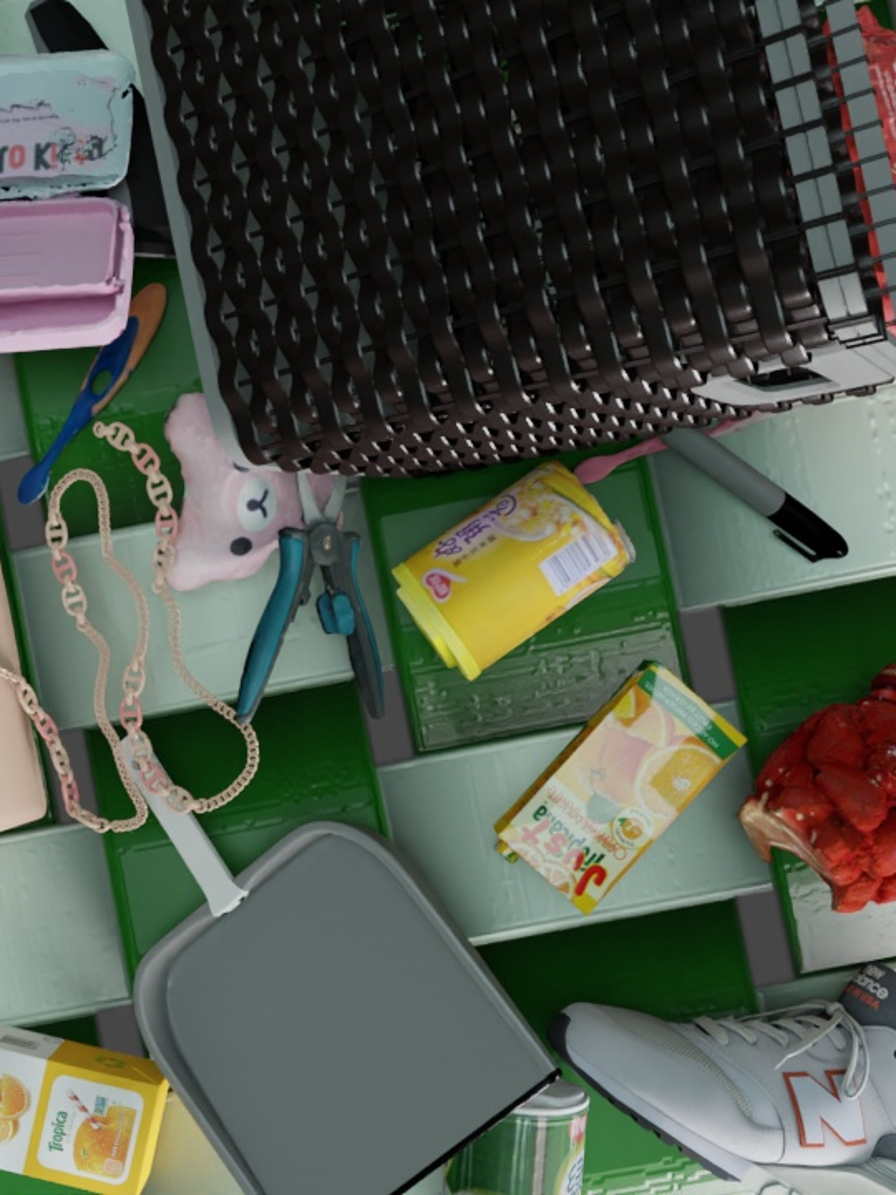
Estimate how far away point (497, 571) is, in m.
0.71
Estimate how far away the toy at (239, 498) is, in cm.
76.7
